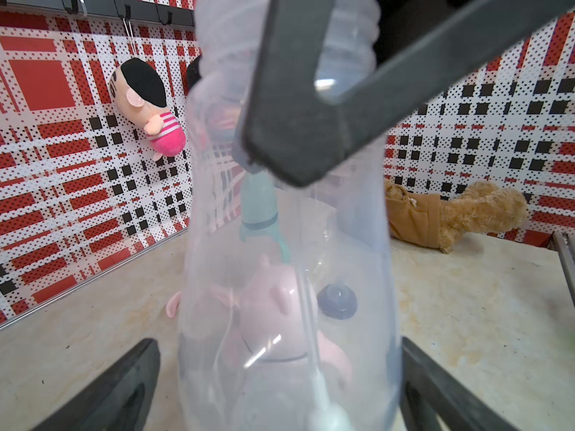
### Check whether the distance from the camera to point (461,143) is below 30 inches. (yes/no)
yes

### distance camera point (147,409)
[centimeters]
8.5 centimeters

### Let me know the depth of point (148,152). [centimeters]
57.0 centimeters

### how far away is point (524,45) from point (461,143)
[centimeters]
18.2 centimeters

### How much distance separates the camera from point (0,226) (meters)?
0.392 meters

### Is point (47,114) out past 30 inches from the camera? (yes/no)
no

